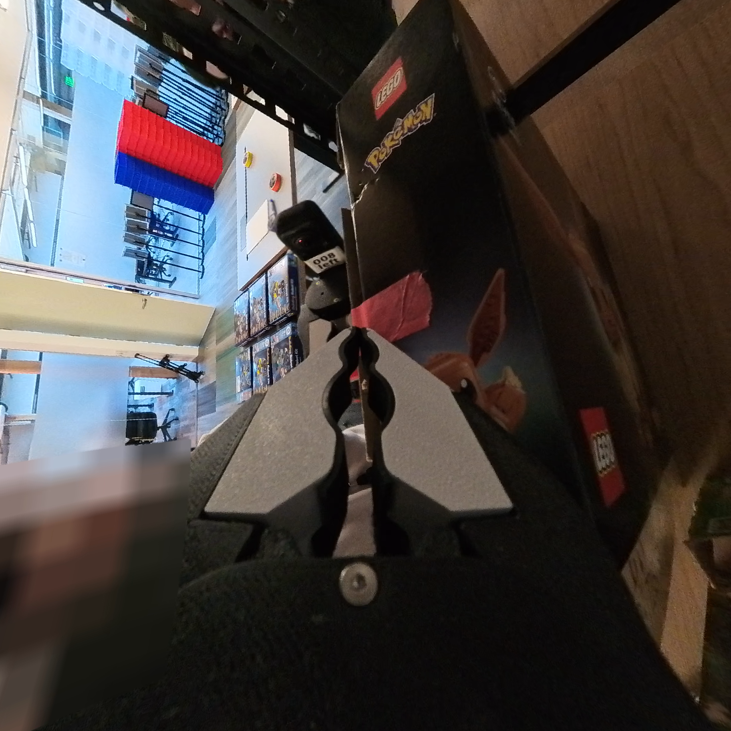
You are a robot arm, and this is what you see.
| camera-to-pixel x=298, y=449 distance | 3.1 in |
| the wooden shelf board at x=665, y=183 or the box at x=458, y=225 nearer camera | the box |
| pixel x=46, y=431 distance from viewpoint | 155.5 in |
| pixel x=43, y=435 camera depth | 154.4 in |
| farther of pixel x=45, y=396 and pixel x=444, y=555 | pixel x=45, y=396 |
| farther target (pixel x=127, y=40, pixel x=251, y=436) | pixel x=127, y=40 |
